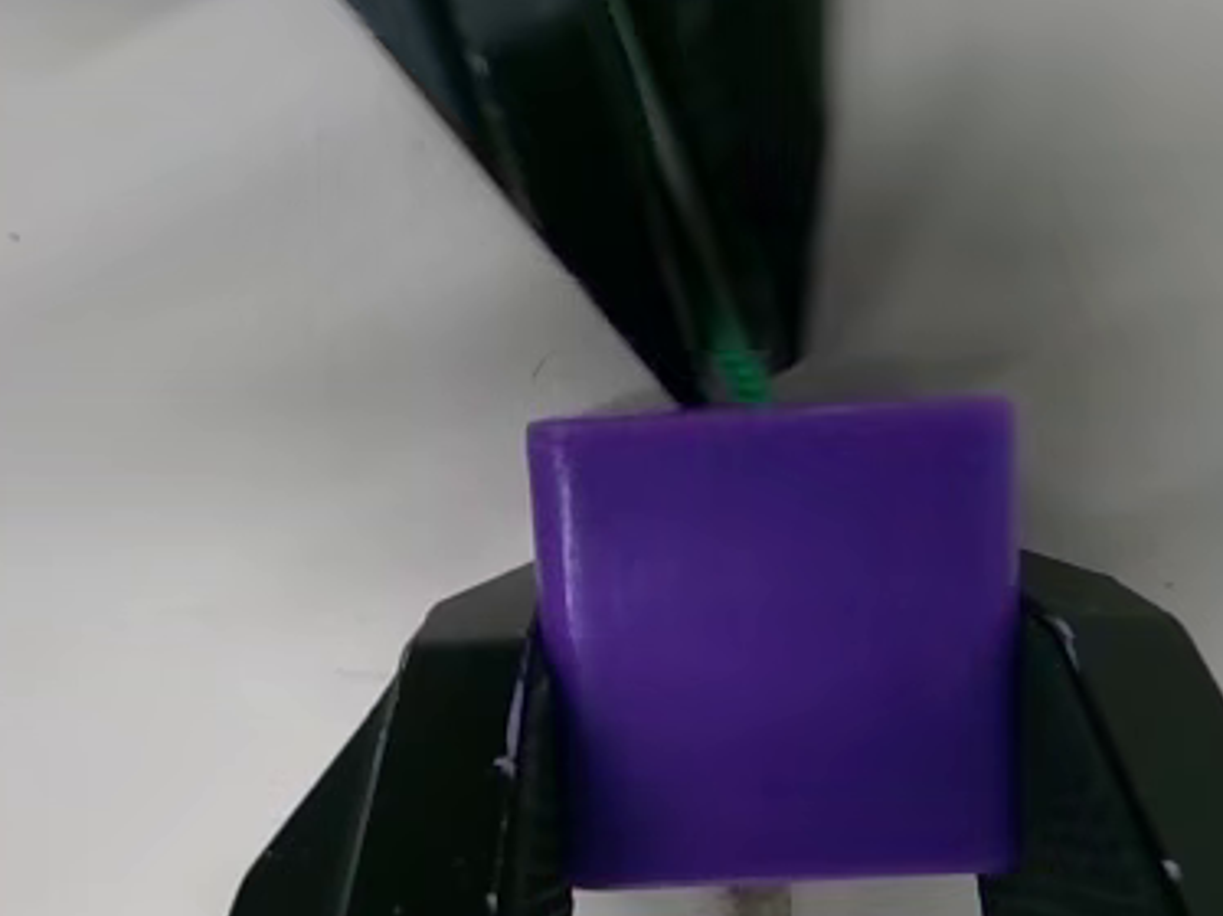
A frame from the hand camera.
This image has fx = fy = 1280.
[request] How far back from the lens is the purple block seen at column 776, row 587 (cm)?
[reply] approximately 7.5 cm
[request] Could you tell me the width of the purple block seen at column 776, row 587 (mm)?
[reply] approximately 28 mm
